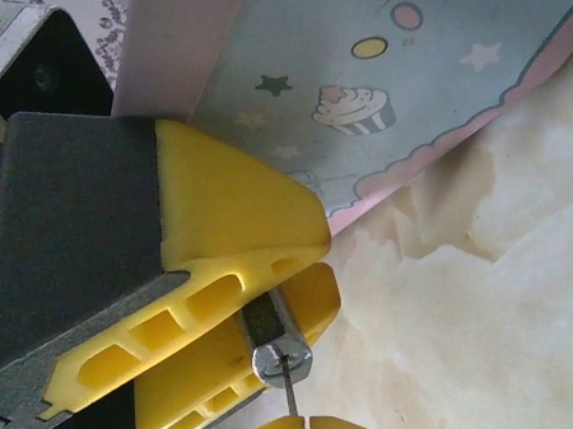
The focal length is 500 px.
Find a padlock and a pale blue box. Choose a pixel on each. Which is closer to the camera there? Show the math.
Padlock: at (276, 351), depth ≈ 11.0 cm
Pale blue box: at (405, 56), depth ≈ 8.7 cm
Depths: 8.7 < 11.0
Answer: pale blue box
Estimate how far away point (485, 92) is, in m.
0.096
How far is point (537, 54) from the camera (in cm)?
8.9
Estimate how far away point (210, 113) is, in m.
0.094
